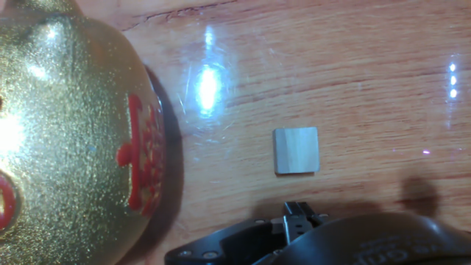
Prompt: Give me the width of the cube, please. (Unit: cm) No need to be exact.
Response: 3

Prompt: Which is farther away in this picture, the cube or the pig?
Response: cube

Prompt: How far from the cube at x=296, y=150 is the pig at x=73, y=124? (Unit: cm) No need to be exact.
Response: 13

